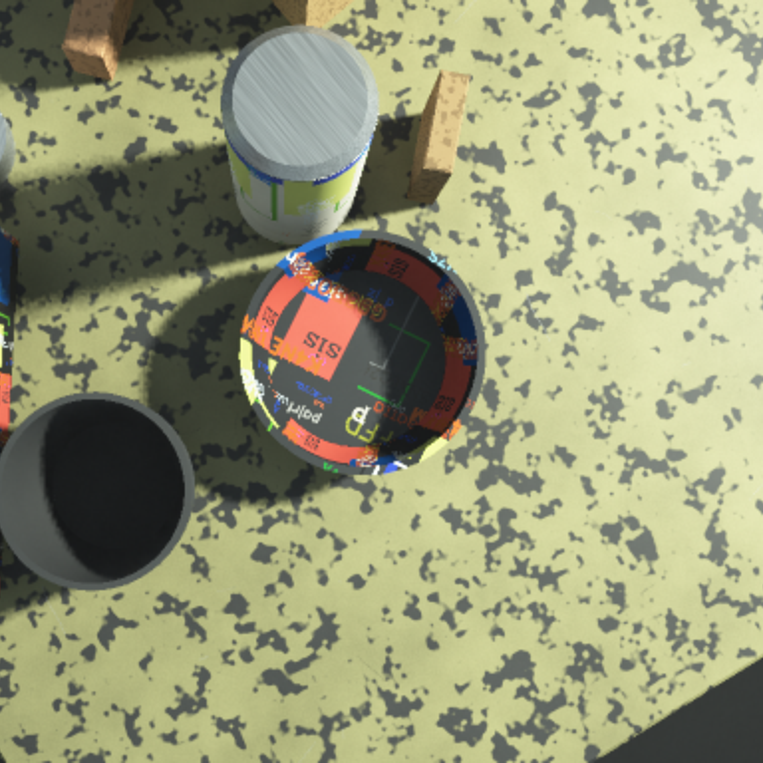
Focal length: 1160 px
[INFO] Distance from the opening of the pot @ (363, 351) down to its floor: 4 centimetres
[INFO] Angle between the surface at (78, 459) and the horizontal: 0 deg
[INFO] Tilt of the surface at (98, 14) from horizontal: 0 deg
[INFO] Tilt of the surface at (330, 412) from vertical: 90 deg
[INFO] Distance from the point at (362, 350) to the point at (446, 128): 10 centimetres
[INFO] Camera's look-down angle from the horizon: 84 deg
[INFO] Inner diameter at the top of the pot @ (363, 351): 9 centimetres
